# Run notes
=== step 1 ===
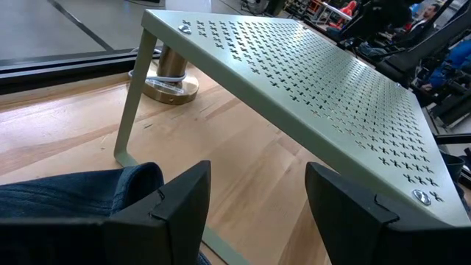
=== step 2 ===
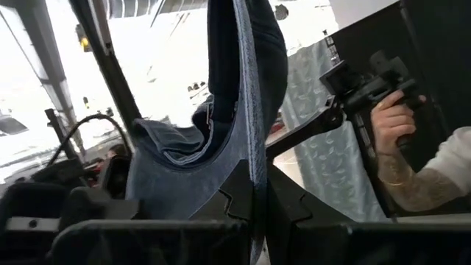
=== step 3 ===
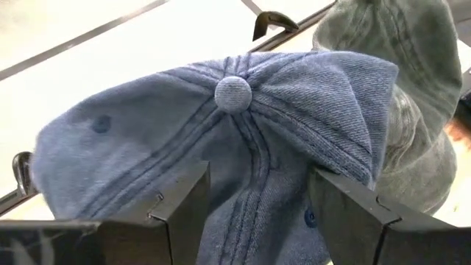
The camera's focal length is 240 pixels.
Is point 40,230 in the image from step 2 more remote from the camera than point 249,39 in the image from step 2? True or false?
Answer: true
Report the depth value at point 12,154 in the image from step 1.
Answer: roughly 20.8 cm
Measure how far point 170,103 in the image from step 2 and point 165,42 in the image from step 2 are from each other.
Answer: roughly 73.2 cm
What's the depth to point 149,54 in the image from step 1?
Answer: roughly 18.3 cm
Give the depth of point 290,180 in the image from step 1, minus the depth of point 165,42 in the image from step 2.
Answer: -250.7 cm
